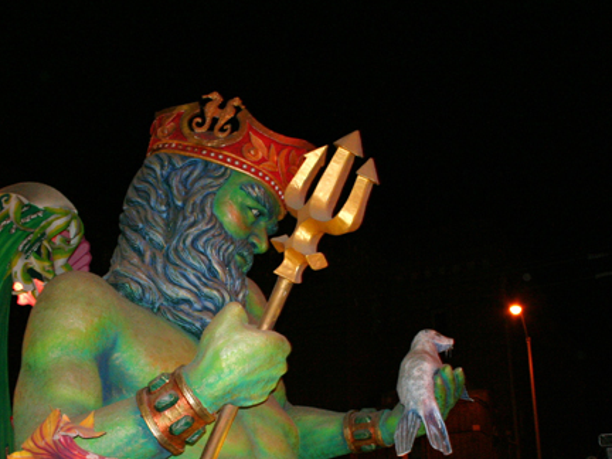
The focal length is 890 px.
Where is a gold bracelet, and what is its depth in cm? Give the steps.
Pixel: (173, 411)
Edge pixels: (155, 378), (191, 444)
Span in pixels = sqrt((191 - 155)^2 + (444 - 378)^2) = 75 px
Real span: about 38.3 cm
Distance from the camera = focal length * real span / span in pixels = 890 * 38.3 / 75 = 454.5 cm
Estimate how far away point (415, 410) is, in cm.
553.9
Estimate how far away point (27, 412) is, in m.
4.766
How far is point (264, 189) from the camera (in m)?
5.647
